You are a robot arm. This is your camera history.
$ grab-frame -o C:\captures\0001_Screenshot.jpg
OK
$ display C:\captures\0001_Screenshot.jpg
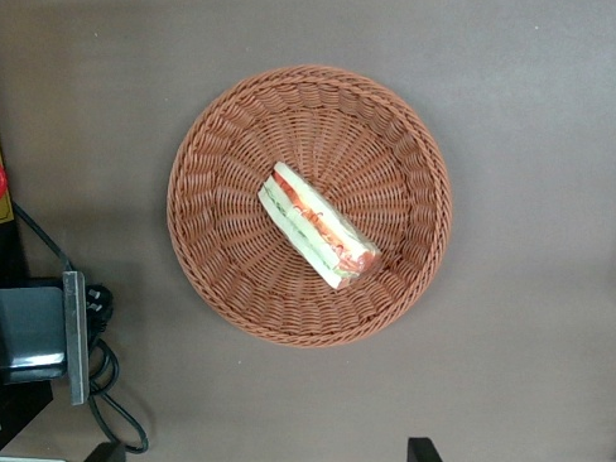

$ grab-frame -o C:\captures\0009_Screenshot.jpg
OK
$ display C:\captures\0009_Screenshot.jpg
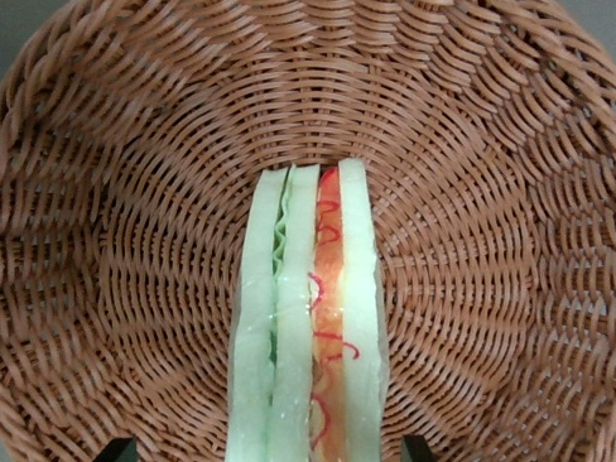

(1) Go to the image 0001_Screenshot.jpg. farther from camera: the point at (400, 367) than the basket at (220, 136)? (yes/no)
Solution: Yes
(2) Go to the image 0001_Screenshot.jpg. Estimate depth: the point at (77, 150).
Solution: 56.5 cm.
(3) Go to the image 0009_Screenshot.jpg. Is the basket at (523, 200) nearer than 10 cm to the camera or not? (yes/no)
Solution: No
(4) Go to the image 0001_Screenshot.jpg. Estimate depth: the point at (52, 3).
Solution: Its depth is about 53.6 cm.
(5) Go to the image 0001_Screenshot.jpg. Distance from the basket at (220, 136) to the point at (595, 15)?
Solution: Close to 41.2 cm.
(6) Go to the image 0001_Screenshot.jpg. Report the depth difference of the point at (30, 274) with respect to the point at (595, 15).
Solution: Estimated 9.1 cm.
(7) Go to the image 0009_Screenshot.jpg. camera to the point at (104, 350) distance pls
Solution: Roughly 24.6 cm from the viewpoint.
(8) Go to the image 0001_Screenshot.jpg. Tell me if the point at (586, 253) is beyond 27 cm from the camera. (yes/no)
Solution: Yes
